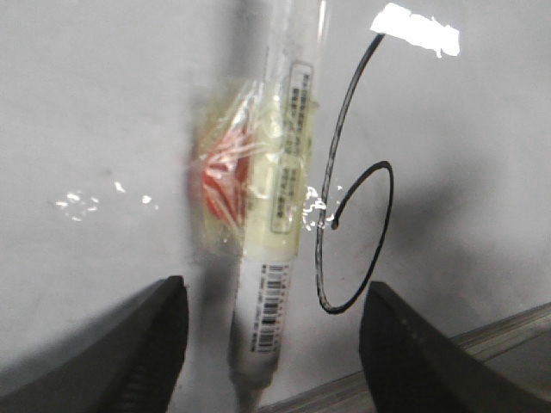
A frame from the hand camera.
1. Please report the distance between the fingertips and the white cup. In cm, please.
not in the image
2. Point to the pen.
x=280, y=216
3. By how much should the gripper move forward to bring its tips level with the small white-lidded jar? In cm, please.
not in frame
